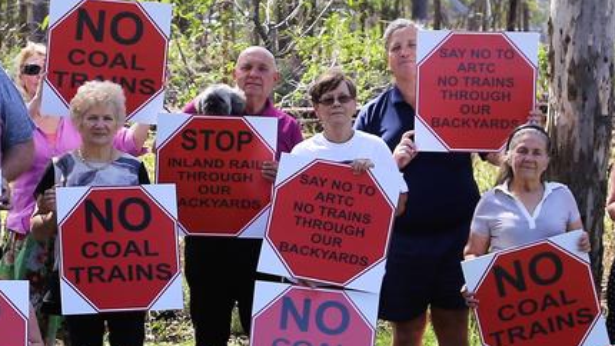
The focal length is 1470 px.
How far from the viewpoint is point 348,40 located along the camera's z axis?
39.2 ft

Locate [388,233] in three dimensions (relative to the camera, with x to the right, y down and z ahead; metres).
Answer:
(0.36, 0.27, 6.62)

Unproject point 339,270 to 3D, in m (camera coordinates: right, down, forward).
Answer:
(0.14, 0.44, 6.62)

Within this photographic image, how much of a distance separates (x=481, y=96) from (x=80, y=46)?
6.27 feet

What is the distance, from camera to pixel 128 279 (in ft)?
21.1

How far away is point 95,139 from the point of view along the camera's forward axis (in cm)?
639

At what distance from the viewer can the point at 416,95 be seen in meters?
7.01

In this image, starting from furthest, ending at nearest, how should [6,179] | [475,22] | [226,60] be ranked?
[475,22] > [226,60] > [6,179]

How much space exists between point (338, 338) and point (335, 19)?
5.76 m

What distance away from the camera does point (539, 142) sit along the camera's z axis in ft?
21.4

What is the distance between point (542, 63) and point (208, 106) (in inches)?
295

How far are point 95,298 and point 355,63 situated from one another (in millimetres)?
5732

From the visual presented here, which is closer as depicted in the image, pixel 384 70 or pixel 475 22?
pixel 384 70

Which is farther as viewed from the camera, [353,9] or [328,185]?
[353,9]

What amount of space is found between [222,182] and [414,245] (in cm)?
102

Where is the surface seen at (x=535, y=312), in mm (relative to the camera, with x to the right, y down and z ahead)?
(1014, 620, 6531)

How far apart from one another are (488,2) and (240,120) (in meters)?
39.1

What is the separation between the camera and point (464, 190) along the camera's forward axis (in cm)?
721

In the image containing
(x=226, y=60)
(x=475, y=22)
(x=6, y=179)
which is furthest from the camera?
(x=475, y=22)

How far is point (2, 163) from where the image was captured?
6.50 meters

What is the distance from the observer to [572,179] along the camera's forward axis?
7.29 metres

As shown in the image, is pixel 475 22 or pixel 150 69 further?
pixel 475 22

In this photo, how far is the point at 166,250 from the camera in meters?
6.47
